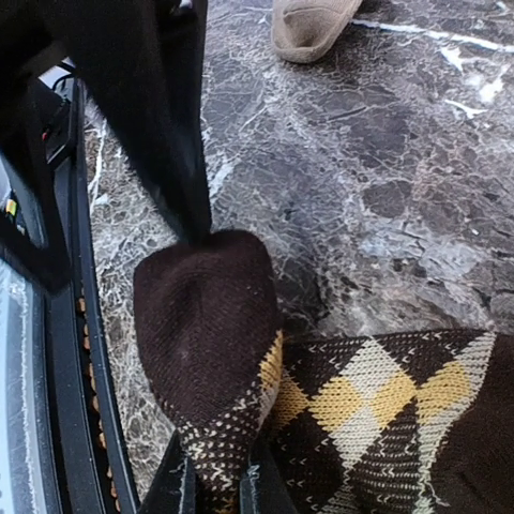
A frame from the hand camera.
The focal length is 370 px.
Is the tan sock located at (306, 26) or the dark brown argyle sock located at (207, 318) nearer my end effector?
the dark brown argyle sock
